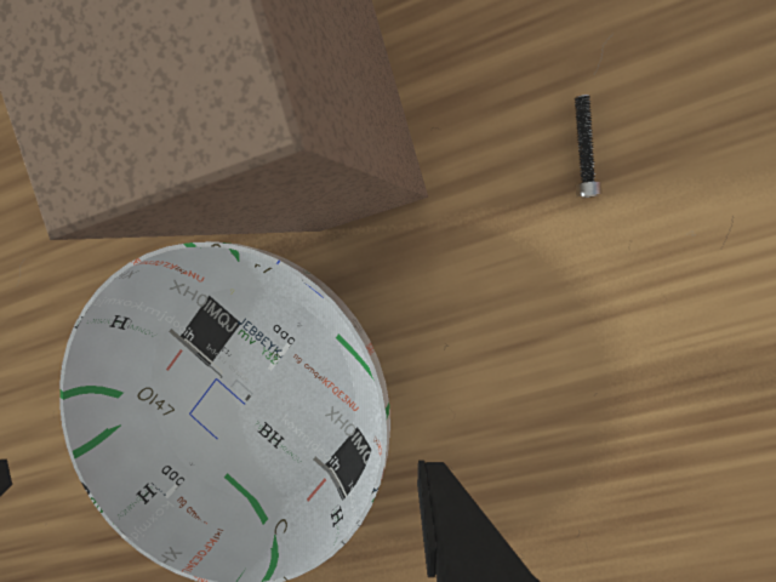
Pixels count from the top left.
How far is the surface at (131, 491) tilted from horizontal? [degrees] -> 66
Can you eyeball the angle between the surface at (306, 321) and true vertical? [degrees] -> 90
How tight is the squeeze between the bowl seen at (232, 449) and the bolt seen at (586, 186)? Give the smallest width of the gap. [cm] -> 6.4
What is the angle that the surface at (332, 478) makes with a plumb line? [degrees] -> 58
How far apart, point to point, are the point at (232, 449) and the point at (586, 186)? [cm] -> 12.6
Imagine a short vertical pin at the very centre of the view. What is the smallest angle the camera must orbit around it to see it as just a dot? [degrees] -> 14
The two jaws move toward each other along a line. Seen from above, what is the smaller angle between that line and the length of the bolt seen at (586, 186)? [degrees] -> 83
